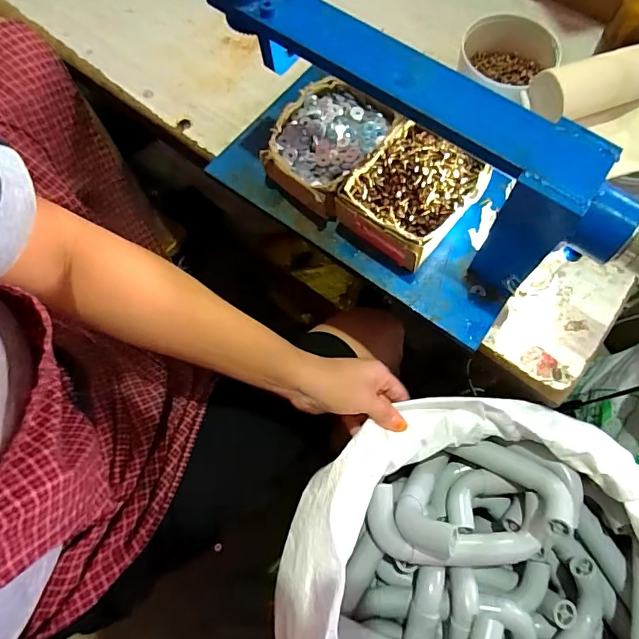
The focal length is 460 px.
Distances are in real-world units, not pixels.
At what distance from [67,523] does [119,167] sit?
1.762 feet

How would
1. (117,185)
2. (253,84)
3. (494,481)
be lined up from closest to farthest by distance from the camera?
(494,481) → (253,84) → (117,185)

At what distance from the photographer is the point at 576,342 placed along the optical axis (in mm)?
430

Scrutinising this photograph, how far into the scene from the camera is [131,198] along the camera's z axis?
28.44 inches

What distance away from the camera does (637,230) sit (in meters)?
0.297

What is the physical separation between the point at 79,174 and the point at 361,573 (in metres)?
0.579

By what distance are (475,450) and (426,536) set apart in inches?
4.53

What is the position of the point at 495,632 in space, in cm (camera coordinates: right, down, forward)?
(15.5, 26.8, 39.2)

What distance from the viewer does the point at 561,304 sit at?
44.2 cm

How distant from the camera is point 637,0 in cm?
45.5

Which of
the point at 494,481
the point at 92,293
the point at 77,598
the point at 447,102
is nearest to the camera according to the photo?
the point at 447,102

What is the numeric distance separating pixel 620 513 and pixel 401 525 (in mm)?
228

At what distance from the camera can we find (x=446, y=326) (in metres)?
0.432

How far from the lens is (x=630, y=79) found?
427mm

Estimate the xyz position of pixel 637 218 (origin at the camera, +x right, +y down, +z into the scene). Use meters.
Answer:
(0.228, -0.073, 0.297)

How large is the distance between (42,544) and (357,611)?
306 mm

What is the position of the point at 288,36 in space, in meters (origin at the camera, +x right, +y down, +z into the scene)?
(-0.022, -0.225, 0.354)

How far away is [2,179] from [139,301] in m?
0.123

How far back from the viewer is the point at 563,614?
447 millimetres

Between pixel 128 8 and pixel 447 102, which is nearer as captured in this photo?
pixel 447 102

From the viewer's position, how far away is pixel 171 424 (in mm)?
505

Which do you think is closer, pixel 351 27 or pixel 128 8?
pixel 351 27

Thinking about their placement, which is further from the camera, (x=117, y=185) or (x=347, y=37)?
(x=117, y=185)
